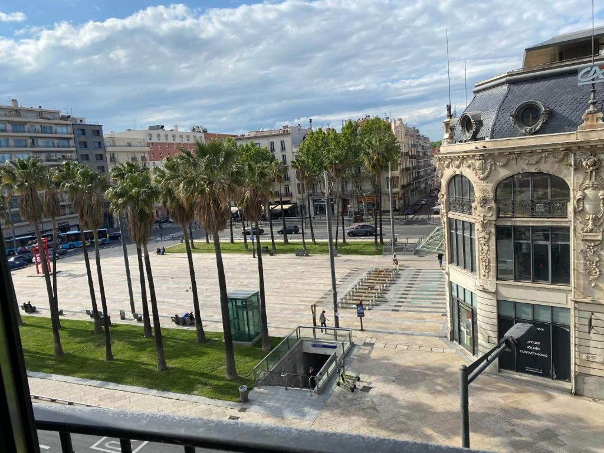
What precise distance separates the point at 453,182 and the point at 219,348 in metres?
16.7

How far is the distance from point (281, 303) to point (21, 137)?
63.6 metres

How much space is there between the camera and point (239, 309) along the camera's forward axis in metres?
27.0

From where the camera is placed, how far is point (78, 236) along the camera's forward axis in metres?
74.5

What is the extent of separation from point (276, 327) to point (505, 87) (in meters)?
19.8

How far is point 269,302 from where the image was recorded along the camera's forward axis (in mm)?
35562

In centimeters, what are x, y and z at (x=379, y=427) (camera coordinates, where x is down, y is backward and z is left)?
(813, -1803, -314)

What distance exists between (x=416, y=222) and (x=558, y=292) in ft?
175

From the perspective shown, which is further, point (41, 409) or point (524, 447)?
point (524, 447)

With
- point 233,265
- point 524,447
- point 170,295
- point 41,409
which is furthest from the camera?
point 233,265

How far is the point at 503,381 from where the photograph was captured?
21422 millimetres

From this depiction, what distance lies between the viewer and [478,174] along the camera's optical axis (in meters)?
21.6

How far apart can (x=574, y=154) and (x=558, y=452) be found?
1161 cm

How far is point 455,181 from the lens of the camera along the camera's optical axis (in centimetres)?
2416

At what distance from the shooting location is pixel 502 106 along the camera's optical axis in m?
22.2

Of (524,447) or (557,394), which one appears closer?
(524,447)

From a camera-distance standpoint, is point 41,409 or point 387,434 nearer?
point 41,409

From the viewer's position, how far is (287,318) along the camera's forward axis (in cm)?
3166

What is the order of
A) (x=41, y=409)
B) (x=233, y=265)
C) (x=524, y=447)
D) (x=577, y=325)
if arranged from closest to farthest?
(x=41, y=409)
(x=524, y=447)
(x=577, y=325)
(x=233, y=265)

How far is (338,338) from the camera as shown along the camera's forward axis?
88.4ft

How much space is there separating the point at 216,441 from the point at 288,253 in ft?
176

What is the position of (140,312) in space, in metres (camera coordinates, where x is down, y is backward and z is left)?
(7.07, -36.72, 13.30)

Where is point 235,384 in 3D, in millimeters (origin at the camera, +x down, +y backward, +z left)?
(7864, -22203, 3337)
